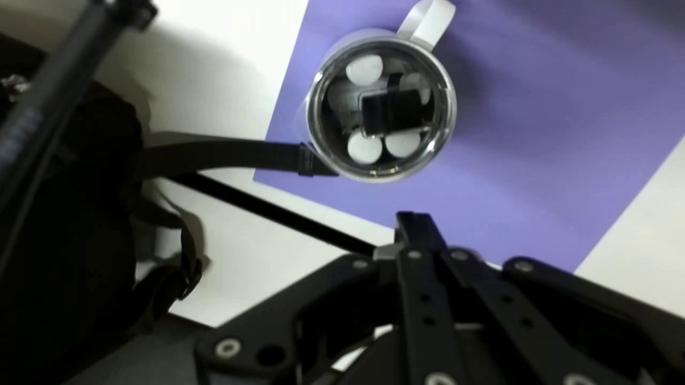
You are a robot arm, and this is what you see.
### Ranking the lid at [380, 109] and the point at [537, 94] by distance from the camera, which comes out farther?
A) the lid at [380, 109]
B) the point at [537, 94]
B

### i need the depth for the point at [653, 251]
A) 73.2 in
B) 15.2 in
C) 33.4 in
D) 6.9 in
B

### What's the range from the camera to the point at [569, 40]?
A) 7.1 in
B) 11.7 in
B

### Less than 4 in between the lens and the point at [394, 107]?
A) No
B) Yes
A

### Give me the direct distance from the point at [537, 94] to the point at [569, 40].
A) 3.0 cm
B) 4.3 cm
B

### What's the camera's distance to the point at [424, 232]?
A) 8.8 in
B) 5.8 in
B

